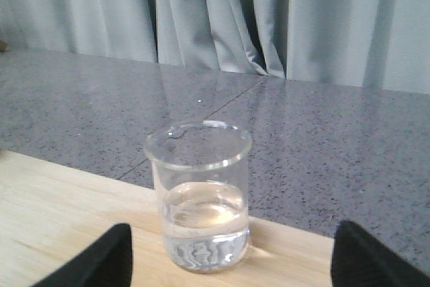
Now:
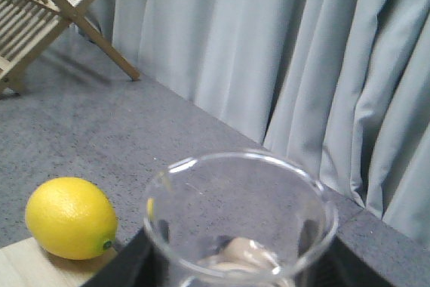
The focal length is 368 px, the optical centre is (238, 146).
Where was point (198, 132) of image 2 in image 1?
[85, 68]
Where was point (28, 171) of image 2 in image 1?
out of view
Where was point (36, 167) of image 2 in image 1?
out of view
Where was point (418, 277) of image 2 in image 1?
[327, 100]
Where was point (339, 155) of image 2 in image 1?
[227, 33]
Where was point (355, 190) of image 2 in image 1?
[253, 60]
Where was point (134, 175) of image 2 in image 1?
[15, 107]
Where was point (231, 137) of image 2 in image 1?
[122, 65]
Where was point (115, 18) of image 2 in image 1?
out of view
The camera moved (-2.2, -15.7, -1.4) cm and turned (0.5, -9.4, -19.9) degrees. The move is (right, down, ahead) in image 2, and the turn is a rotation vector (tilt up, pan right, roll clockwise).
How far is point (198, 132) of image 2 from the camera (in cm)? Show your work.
In image 1: (85, 68)
Lens distortion: small
Without the rotation = (85, 68) rotated by (-0.5, 9.4, 19.9) degrees = (184, 40)
Disparity in y = 40 − 132 = -92 px
Pixels from centre = 40 − 146 = -106 px
Depth = (focal length × move down − pixels from centre × move ahead) / disparity = (368 × (-15.7) − (-106) × (-1.4)) / (-92) = (-5777.6 − 148.4) / (-92) = -5926 / (-92) = 64.4 cm
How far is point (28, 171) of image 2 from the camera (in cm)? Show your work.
In image 1: out of view, so can't triangulate
Depth by eye ≈ 45.7 cm
